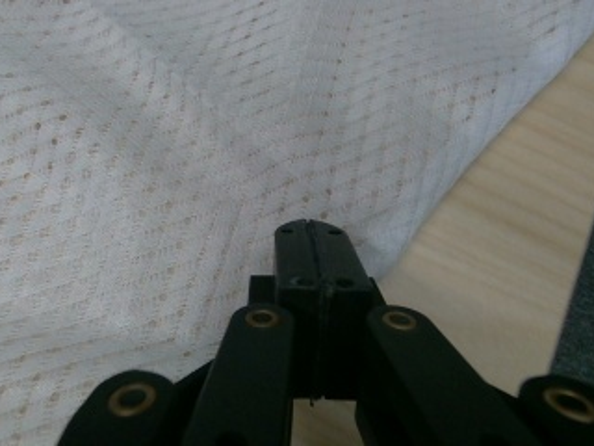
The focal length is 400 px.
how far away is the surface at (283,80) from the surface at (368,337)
12.6 centimeters

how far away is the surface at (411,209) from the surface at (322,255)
7.4 centimeters

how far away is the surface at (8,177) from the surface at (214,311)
9.6 centimeters

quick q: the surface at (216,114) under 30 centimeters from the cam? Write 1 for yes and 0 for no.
1

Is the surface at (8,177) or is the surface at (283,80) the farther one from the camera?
The surface at (283,80)

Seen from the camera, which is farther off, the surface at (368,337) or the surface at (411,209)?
The surface at (411,209)

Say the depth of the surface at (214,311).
11.5 centimeters

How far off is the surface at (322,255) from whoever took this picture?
8.7 centimeters

